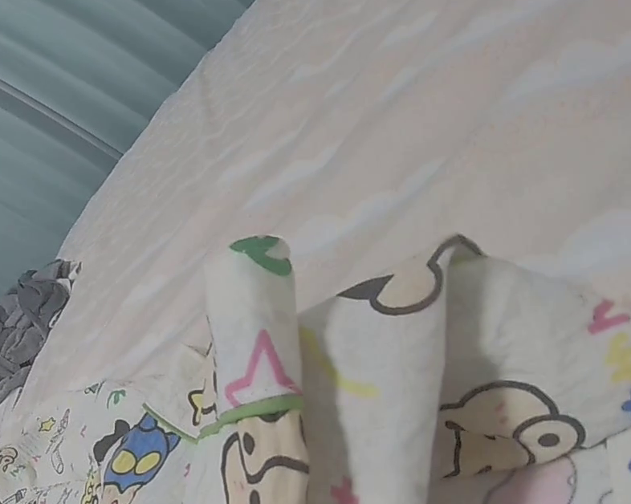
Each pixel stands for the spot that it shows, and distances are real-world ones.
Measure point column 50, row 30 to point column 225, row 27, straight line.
60.2 cm.
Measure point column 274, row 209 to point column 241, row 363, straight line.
18.4 cm.
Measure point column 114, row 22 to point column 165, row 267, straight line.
131.7 cm.
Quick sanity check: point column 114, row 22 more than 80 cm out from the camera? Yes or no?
Yes.
